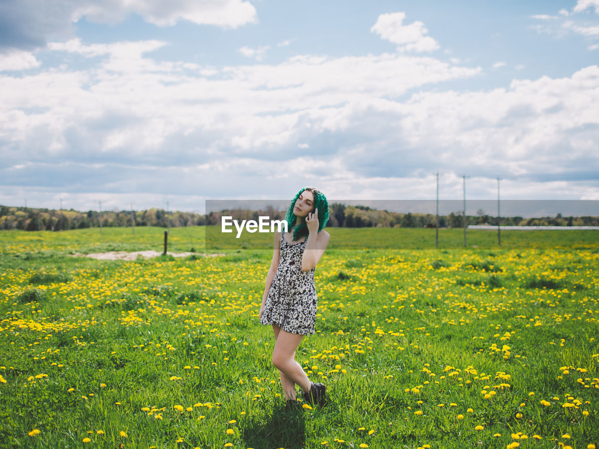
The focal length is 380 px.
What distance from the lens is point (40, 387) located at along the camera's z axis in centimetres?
503

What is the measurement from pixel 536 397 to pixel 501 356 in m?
1.65

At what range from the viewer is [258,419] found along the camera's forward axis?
4250 mm

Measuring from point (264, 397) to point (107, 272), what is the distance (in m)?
13.0

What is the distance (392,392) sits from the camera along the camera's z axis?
15.9 feet

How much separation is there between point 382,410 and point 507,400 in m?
1.60

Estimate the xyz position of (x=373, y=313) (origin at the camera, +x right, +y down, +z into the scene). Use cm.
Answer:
(177, 212, 904)

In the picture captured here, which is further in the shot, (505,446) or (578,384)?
(578,384)

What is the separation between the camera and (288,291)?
14.4 ft

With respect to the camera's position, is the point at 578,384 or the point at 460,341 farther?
the point at 460,341

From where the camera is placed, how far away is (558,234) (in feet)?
162

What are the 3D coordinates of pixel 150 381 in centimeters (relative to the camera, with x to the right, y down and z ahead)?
(-207, 219, 536)

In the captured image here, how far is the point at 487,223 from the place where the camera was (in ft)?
174

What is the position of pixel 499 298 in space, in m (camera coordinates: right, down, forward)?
(5.70, 2.12, 10.76)

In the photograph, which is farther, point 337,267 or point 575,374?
point 337,267

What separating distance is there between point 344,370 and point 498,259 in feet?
60.4

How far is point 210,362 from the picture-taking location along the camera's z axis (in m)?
5.86

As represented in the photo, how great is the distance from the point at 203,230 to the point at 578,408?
72.9 m

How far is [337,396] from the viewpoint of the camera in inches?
187

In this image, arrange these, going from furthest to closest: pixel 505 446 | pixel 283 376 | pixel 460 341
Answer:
pixel 460 341
pixel 283 376
pixel 505 446

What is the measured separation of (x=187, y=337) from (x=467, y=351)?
16.2ft

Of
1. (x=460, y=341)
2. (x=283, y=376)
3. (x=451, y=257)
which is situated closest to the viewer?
(x=283, y=376)

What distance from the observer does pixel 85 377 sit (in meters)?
5.36
